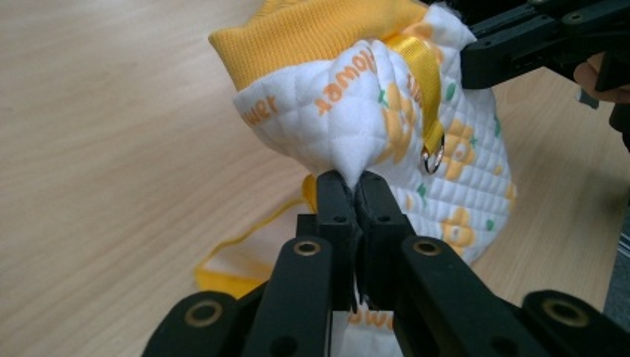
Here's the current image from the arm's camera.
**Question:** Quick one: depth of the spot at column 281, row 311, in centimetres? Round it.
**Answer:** Roughly 5 cm.

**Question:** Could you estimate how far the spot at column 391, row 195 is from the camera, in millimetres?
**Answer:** Roughly 88 mm.

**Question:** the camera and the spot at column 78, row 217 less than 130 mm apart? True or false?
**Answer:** False.

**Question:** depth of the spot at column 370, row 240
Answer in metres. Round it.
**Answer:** Roughly 0.08 m.

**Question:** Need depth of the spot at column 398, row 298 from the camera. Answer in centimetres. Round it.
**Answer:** Roughly 8 cm.

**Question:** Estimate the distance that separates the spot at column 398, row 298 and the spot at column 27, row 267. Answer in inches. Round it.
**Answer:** Roughly 8 in.

